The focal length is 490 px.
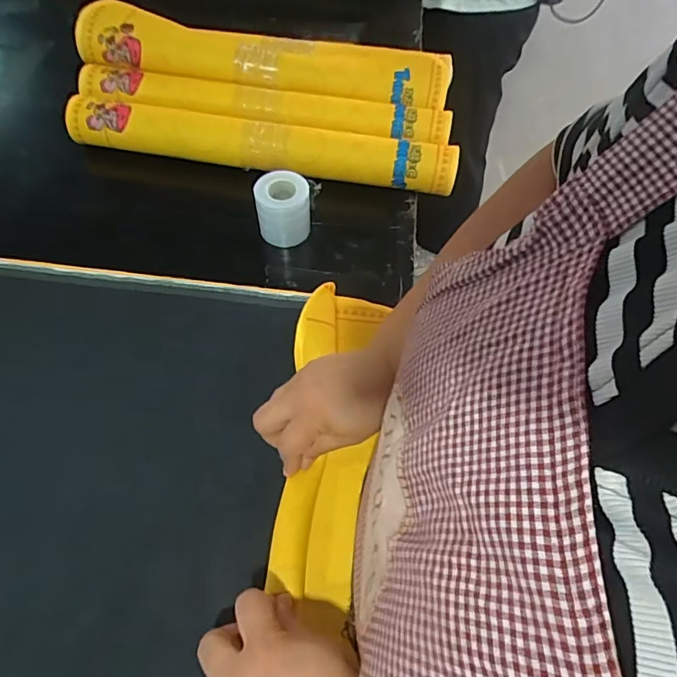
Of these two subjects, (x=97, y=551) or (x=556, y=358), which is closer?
(x=556, y=358)

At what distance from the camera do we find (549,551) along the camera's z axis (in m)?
0.155

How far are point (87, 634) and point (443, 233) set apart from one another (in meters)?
1.267

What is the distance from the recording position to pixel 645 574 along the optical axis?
13.2cm

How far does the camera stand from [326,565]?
0.412 meters

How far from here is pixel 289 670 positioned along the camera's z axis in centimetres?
30.2

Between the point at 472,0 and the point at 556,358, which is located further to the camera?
the point at 472,0

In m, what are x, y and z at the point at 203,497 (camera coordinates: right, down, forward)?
(-0.124, 0.146, 0.460)

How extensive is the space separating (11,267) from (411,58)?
0.588 m

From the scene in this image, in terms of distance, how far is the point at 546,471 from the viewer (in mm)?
167

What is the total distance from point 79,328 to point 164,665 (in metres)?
0.334

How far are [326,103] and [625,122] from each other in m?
0.502

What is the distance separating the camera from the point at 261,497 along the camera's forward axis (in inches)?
17.80

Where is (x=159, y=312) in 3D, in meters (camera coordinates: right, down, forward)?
(-0.194, -0.029, 0.541)

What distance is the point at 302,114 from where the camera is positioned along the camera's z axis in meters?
0.676

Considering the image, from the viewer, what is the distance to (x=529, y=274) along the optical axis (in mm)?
218

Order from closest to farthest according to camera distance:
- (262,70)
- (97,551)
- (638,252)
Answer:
(638,252) → (97,551) → (262,70)

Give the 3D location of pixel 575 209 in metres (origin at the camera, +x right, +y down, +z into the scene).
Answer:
(0.100, -0.055, 0.206)

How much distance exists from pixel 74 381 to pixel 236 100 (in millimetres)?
427

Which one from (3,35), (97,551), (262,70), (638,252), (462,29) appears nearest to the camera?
(638,252)

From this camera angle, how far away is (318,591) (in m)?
0.400

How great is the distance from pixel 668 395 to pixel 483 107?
1242 millimetres

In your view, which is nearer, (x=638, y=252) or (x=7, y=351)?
(x=638, y=252)
